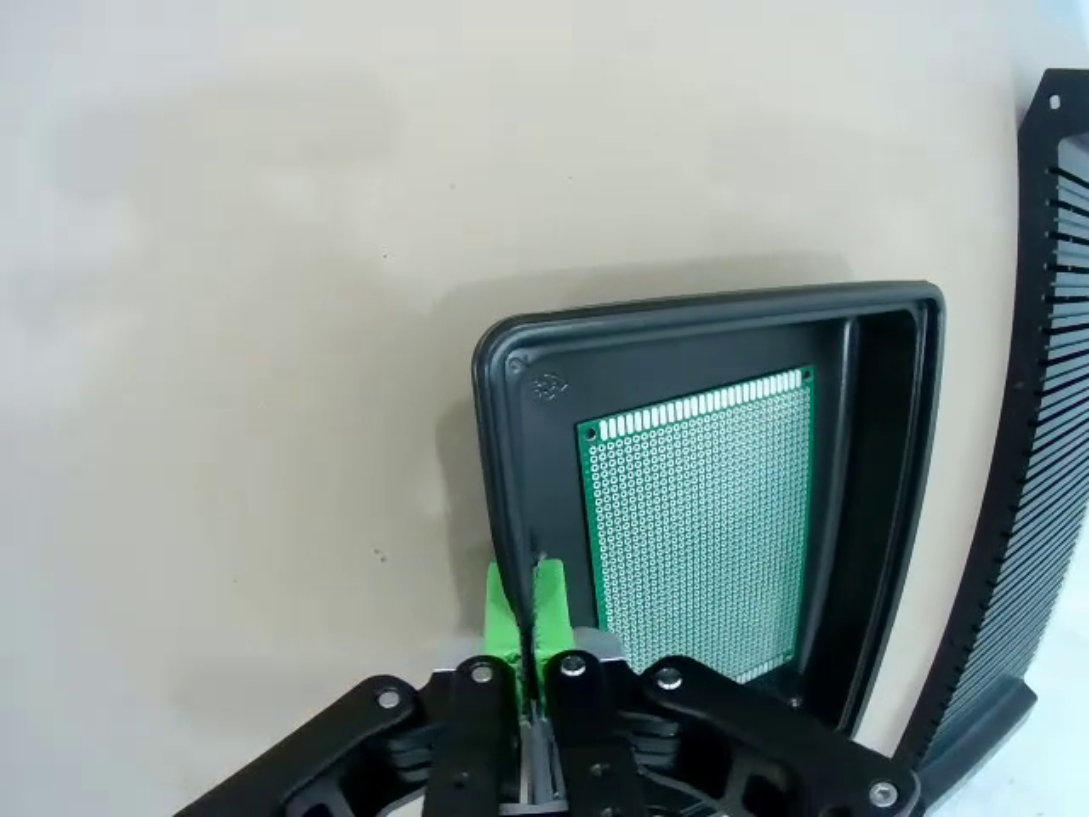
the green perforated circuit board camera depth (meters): 0.16
